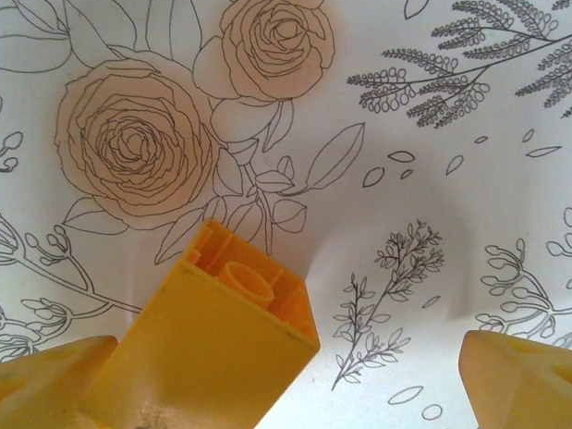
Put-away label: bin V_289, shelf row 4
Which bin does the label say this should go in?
Bin V_289
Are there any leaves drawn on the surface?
Yes, there are.
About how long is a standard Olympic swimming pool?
An Olympic swimming pool is 50 metres long.
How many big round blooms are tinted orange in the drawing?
Two
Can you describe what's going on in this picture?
A yellow plastic brick with a hollow underside sits on a pale surface covered in line drawings of flowers, leaves and sprigs. Some of the blooms are tinted a soft orange. Yellowish gripper fingers show at the lower left and lower right edges.
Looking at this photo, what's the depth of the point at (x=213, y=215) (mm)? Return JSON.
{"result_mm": 93}
